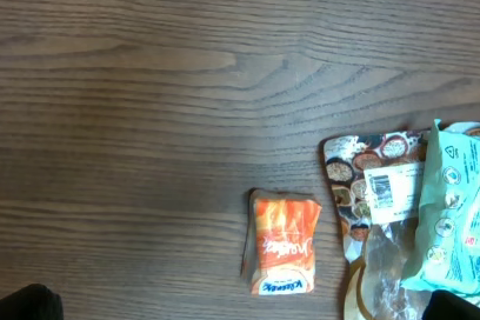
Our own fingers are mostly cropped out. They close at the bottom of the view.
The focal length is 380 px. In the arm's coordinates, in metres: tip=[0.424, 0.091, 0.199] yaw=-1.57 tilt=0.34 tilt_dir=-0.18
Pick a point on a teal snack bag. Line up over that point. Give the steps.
Teal snack bag: pixel (474, 154)
Where the gripper would land: (220, 183)
Offset right in the image ~ 0.175 m
Offset up in the image ~ 0.026 m
Image right, in the arm's axes = (cos(yaw), sin(yaw)) = (cos(-1.57), sin(-1.57)) = (0.001, -1.000)
Image up, in the arm's axes = (-sin(yaw), cos(yaw)) = (1.000, 0.001)
Move = offset right * image right + offset up * image up = 0.175 * (0.001, -1.000) + 0.026 * (1.000, 0.001) = (0.026, -0.175) m
Goal = tip + move = (0.424, 0.091) + (0.026, -0.175) = (0.450, -0.084) m
Length of the move = sqrt(0.026**2 + (-0.175)**2) = 0.177 m
Lined up before moving (within 0.02 m)? 0.177 >= 0.02, so no
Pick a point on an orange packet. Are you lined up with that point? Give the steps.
Orange packet: pixel (278, 257)
Where the gripper would land: (220, 183)
Offset right in the image ~ 0.041 m
Offset up in the image ~ -0.049 m
Image right, in the arm's axes = (cos(yaw), sin(yaw)) = (cos(-1.57), sin(-1.57)) = (0.001, -1.000)
Image up, in the arm's axes = (-sin(yaw), cos(yaw)) = (1.000, 0.001)
Move = offset right * image right + offset up * image up = 0.041 * (0.001, -1.000) + (-0.049) * (1.000, 0.001) = (-0.049, -0.041) m
Goal = tip + move = (0.424, 0.091) + (-0.049, -0.041) = (0.375, 0.050) m
Length of the move = sqrt((-0.049)**2 + (-0.041)**2) = 0.064 m
Lined up (within 0.02 m)? 0.064 >= 0.02, so no
